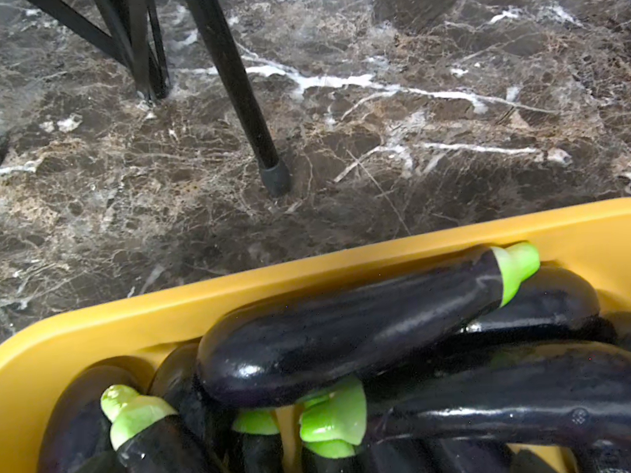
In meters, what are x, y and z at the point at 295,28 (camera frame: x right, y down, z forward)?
(-0.017, -0.154, 0.318)

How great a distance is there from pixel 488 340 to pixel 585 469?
0.245 feet

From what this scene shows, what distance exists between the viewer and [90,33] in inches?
9.39

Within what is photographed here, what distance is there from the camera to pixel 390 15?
0.327 m

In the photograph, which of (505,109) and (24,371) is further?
(505,109)

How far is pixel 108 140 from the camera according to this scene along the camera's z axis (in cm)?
27.5

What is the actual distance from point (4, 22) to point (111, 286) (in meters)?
0.235

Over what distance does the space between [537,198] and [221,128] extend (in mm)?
224

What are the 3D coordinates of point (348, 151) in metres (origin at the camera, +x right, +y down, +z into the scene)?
(0.023, -0.055, 0.280)

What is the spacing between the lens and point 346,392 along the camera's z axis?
0.568 feet

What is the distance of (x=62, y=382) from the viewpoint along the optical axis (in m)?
0.173

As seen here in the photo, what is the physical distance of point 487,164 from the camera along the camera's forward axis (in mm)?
280

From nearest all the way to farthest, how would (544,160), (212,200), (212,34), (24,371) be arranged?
(24,371) → (212,34) → (212,200) → (544,160)

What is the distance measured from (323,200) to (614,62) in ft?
0.850

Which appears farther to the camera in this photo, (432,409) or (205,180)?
(205,180)

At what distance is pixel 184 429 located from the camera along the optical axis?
0.161m

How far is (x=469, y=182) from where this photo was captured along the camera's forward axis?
275mm

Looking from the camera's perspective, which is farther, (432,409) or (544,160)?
(544,160)

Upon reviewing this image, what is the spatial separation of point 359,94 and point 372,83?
0.015 m

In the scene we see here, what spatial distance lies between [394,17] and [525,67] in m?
0.109

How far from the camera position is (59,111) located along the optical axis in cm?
28.2

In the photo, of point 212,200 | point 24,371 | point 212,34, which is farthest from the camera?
point 212,200

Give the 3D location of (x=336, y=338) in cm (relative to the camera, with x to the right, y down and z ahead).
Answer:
(0.9, 4.0, 16.5)
